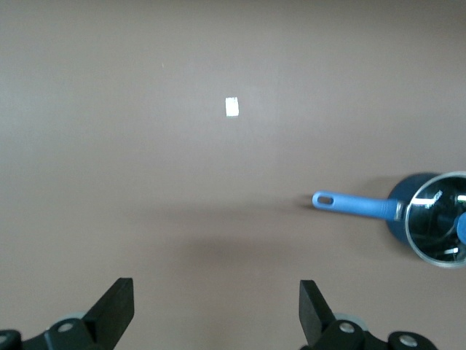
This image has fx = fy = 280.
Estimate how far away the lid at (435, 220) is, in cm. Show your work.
Physical span ≈ 15.9 cm
Endpoints: (435, 177), (435, 264)
Apparent span = 264 - 177 = 87 px
Depth = focal length * physical span / apparent span = 280 * 15.9 / 87 = 51.2 cm
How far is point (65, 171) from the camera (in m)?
0.576
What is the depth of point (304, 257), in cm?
58.9
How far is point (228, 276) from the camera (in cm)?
59.6
